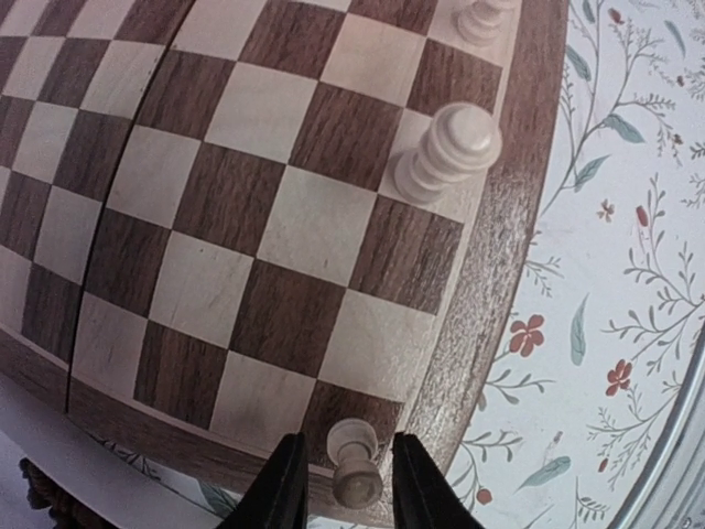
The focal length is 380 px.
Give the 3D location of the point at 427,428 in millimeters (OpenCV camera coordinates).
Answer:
(26, 57, 116)

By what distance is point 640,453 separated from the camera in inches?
5.72

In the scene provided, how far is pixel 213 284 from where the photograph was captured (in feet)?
0.368

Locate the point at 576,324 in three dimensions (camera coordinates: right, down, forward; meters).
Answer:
(0.100, 0.029, 0.143)

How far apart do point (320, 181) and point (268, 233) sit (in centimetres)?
2.2

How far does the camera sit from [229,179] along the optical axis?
0.369 ft

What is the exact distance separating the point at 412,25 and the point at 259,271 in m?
0.101

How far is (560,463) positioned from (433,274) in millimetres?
123

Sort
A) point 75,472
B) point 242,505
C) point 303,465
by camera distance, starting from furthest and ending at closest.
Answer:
point 75,472
point 303,465
point 242,505

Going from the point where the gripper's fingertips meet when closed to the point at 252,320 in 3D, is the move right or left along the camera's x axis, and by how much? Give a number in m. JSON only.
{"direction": "left", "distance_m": 0.030}

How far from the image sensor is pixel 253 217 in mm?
113

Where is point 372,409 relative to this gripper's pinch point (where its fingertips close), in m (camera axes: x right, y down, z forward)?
(0.007, -0.003, 0.021)

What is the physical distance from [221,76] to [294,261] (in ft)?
0.223

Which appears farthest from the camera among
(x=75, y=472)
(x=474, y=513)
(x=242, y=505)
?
(x=474, y=513)

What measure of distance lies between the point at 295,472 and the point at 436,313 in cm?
6.4

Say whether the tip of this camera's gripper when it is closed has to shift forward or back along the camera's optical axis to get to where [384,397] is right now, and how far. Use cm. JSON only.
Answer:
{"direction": "forward", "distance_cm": 2.1}

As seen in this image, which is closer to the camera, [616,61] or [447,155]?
[447,155]

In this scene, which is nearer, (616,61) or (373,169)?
(373,169)

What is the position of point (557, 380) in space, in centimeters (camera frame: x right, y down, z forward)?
(9.2, 5.4, 14.3)

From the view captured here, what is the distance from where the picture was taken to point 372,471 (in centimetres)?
8.5

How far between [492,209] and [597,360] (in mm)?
96

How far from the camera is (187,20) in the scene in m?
0.112

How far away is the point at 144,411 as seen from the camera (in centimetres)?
11.1

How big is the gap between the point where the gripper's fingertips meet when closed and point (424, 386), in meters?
0.034

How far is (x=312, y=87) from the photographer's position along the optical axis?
0.114 m

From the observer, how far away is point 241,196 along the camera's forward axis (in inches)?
4.44
